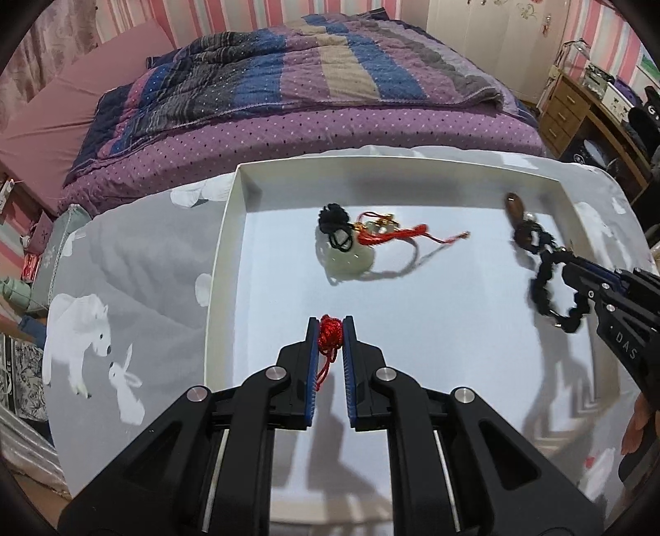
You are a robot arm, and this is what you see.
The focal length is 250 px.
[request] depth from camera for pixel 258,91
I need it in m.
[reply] The depth is 0.700 m.
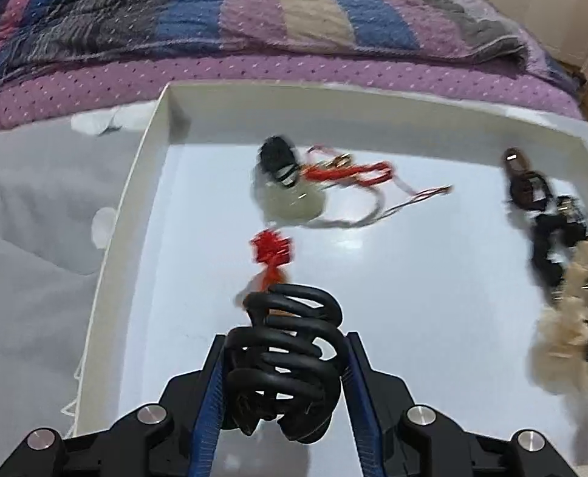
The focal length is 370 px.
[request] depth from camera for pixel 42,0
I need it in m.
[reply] The depth is 0.882 m.
